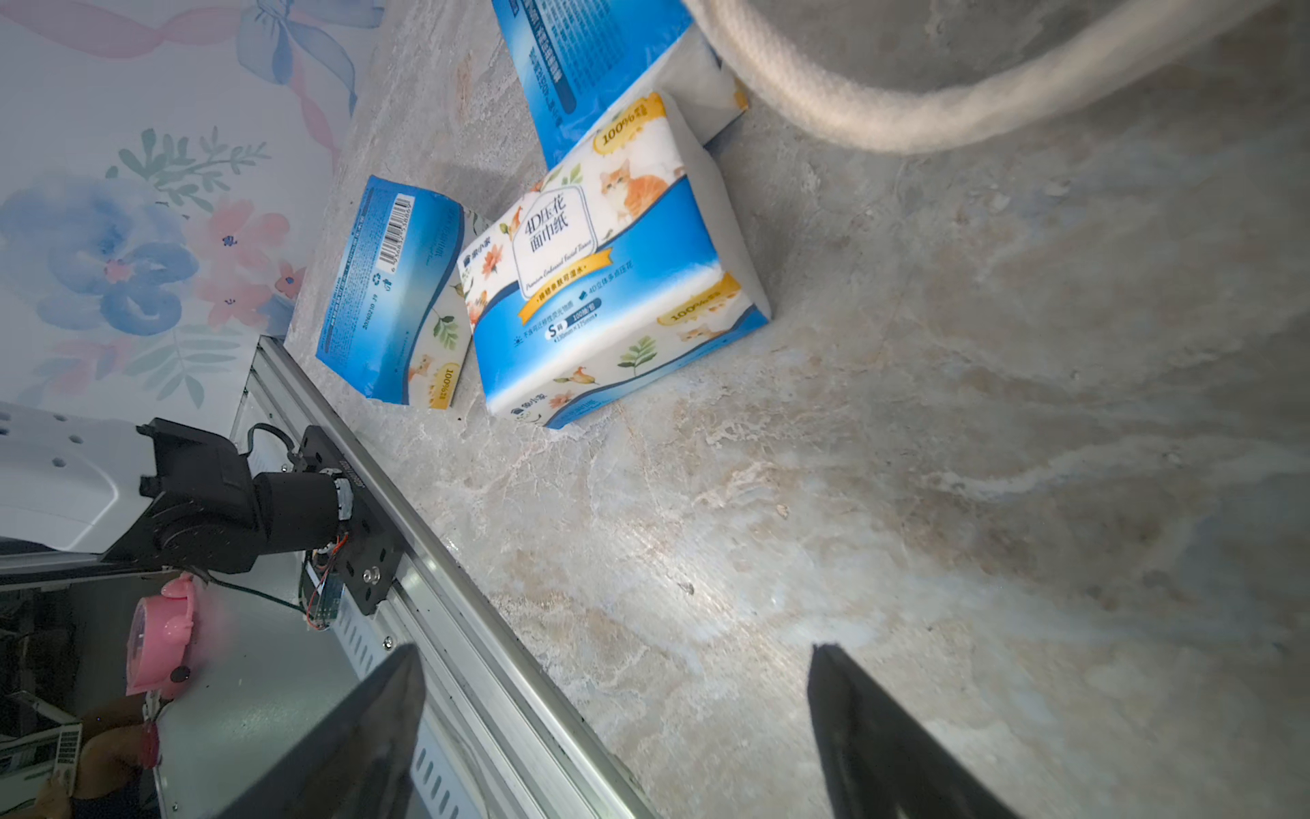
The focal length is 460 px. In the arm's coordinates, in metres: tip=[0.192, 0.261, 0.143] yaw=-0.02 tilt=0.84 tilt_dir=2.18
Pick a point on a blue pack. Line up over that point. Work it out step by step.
Blue pack: pixel (393, 339)
Spot straight below the gripper: (796, 580)
Gap right in the image ~ -0.231 m
Gap up in the image ~ 0.128 m
Image right, in the arm's axes = (cos(yaw), sin(yaw)) = (cos(-0.02), sin(-0.02)) = (1.000, -0.020)
Image up, in the arm's axes = (-sin(yaw), cos(yaw)) = (0.020, 1.000)
Move = gap right * image right + gap up * image up = -0.231 * (1.000, -0.020) + 0.128 * (0.020, 1.000) = (-0.228, 0.133) m
Target = tip + move = (0.192, 0.261) + (-0.228, 0.133) = (-0.036, 0.394) m
Distance to move = sqrt((-0.228)**2 + 0.133**2) = 0.264 m
Lined up to begin with (within 0.02 m)? 0.264 >= 0.02, so no
